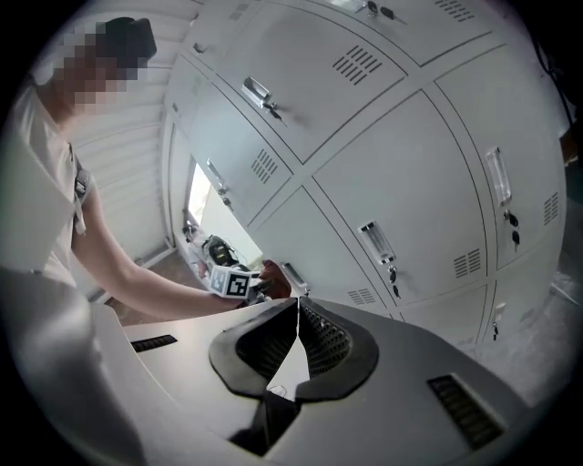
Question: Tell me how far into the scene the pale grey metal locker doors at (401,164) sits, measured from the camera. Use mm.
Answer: 179 millimeters

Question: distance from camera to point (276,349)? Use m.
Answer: 0.077 meters

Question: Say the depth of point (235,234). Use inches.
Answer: 79.0 inches

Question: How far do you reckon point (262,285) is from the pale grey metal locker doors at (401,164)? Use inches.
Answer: 17.0 inches

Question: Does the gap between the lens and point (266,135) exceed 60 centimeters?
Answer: no

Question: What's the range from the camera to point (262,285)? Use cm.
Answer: 38.6 centimeters

